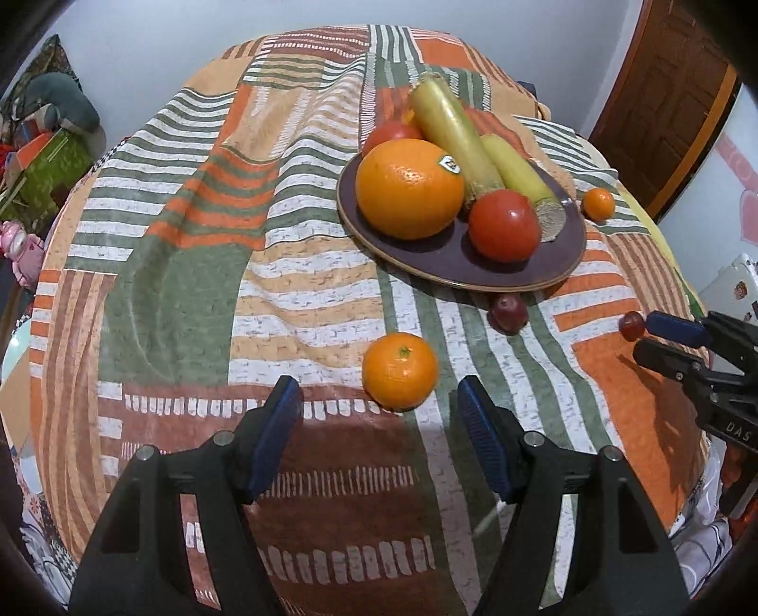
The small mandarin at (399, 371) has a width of 3 cm.
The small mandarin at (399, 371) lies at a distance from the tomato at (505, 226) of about 10 cm.
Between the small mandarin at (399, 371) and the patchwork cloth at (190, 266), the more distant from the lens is the patchwork cloth.
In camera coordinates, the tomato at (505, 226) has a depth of 14 cm.
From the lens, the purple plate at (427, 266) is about 16 cm away.
